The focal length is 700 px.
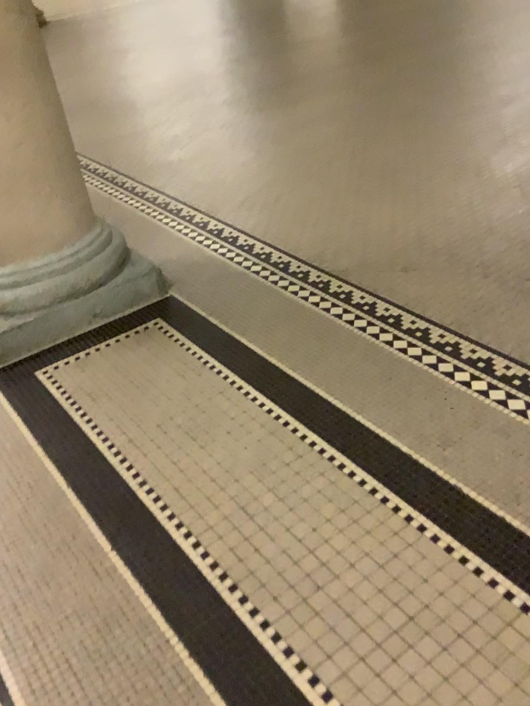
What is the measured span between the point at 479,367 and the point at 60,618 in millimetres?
1333

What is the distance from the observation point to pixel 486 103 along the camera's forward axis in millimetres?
4221

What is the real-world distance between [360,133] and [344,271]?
1.70m

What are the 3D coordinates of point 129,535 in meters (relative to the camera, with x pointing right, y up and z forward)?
(-0.33, -0.44, 1.70)

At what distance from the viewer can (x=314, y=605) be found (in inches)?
57.9

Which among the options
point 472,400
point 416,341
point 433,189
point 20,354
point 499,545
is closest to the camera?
point 499,545

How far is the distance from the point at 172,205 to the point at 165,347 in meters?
1.34

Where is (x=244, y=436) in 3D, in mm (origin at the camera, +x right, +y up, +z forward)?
(-56, -234, 1957)

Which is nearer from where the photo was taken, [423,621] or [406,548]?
[423,621]

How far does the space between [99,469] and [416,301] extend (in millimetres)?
1231

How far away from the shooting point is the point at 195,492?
1794 mm

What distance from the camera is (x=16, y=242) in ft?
7.95

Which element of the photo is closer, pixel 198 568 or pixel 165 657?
pixel 165 657

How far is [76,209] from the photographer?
2.54 m

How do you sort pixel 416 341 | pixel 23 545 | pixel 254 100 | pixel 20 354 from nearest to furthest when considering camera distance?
pixel 23 545, pixel 416 341, pixel 20 354, pixel 254 100

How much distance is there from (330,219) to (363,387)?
126 cm

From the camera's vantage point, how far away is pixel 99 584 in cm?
159

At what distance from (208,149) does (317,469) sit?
287 cm

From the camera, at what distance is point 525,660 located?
1.31m

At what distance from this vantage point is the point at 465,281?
2518 mm

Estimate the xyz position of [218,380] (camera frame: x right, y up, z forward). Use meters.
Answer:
(-0.15, -0.09, 2.20)

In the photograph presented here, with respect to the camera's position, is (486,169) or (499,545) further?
(486,169)

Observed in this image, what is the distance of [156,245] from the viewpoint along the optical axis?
10.3 ft
